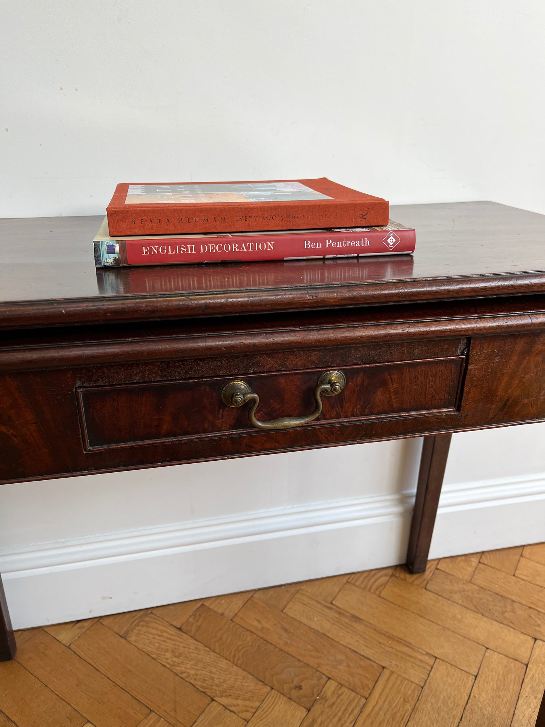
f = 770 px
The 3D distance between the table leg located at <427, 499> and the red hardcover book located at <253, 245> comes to 24.3 in.
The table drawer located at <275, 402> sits 26.2 in from the camera.
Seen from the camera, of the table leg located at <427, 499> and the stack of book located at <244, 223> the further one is the table leg.
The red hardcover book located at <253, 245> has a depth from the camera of 26.3 in.
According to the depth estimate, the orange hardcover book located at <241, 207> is 26.4 in from the camera.
